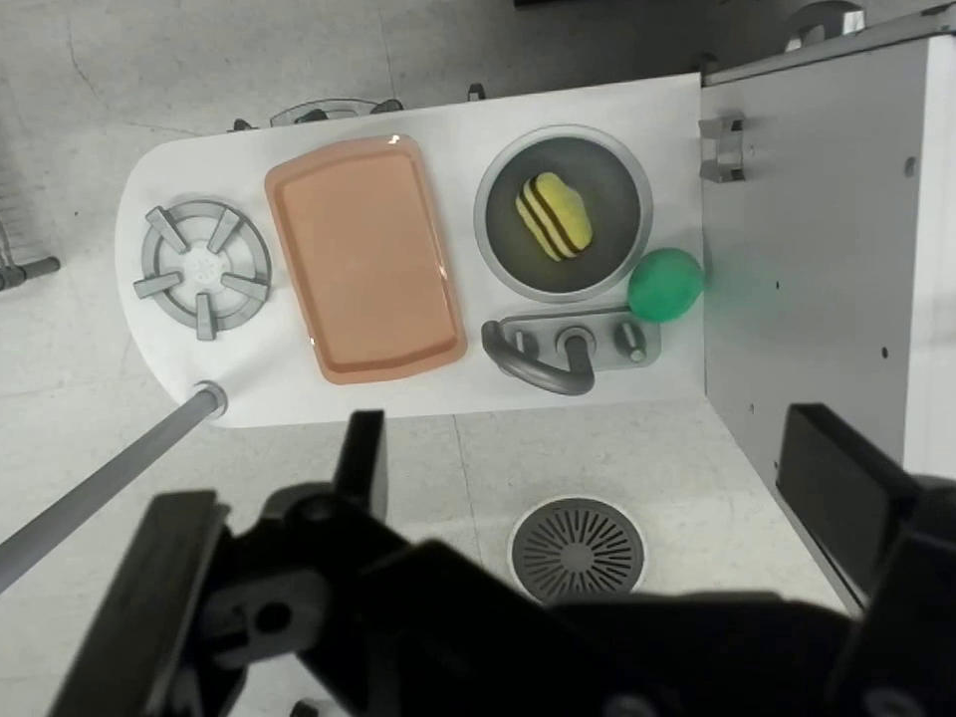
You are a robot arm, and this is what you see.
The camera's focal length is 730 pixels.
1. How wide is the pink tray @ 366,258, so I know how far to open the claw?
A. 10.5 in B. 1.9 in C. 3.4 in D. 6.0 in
D
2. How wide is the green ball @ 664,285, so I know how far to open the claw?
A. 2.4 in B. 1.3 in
A
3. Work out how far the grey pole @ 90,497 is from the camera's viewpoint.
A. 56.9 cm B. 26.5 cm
A
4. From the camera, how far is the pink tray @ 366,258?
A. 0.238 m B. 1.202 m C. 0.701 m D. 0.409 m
C
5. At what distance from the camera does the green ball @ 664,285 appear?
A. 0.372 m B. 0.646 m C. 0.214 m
B
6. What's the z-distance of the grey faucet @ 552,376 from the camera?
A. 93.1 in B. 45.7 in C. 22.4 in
C
